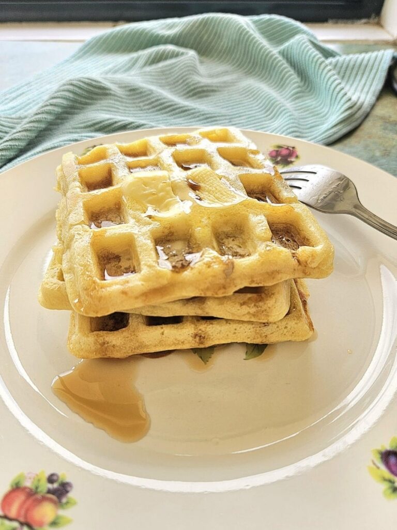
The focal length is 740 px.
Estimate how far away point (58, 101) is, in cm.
46.0
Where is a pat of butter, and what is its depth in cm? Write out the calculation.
Pixel: (153, 192)
Edges: (129, 178), (182, 208)
Apparent span = sqrt((182 - 129)^2 + (208 - 178)^2) = 61 px
Actual span ≈ 2.6 cm
Depth = focal length * actual span / apparent span = 740 * 2.6 / 61 = 31.5 cm
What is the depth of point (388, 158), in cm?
45.2
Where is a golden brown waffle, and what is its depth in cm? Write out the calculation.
Pixel: (180, 222)
Edges: (59, 224), (315, 222)
Apparent span = sqrt((315 - 59)^2 + (224 - 222)^2) = 256 px
Actual span ≈ 10.4 cm
Depth = focal length * actual span / apparent span = 740 * 10.4 / 256 = 30.1 cm
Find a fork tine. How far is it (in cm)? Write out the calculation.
Pixel: (300, 170)
Edges: (280, 170), (315, 168)
Apparent span = sqrt((315 - 280)^2 + (170 - 168)^2) = 35 px
Actual span ≈ 1.9 cm
Depth = focal length * actual span / apparent span = 740 * 1.9 / 35 = 40.2 cm
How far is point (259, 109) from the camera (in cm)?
49.6
